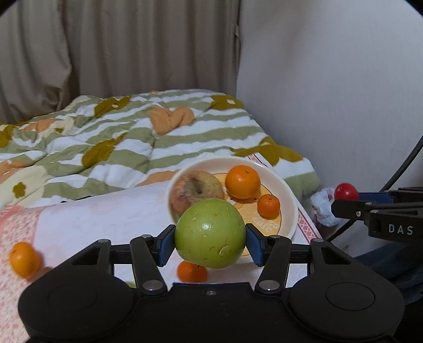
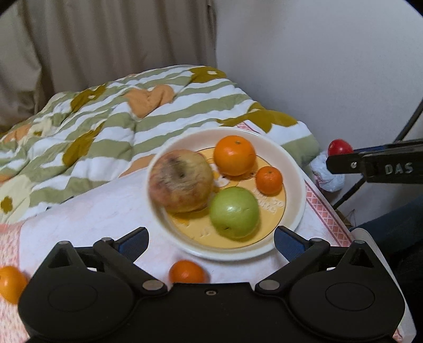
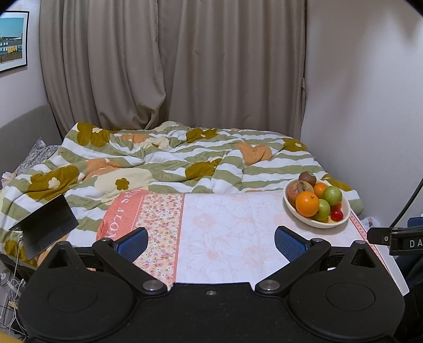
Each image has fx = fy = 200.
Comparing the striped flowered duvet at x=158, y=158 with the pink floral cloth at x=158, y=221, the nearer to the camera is the pink floral cloth.
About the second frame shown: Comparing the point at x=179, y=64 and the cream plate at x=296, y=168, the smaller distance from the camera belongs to the cream plate at x=296, y=168.
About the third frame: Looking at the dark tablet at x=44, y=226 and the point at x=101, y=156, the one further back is the point at x=101, y=156.
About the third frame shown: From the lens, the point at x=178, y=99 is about one thousand four hundred two millimetres away.
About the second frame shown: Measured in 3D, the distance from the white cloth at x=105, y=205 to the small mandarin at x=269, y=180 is two hundred twenty-two millimetres.
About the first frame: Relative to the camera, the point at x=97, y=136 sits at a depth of seven hundred thirty-nine millimetres.
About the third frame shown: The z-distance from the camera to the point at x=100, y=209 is seven hundred thirty-three millimetres.
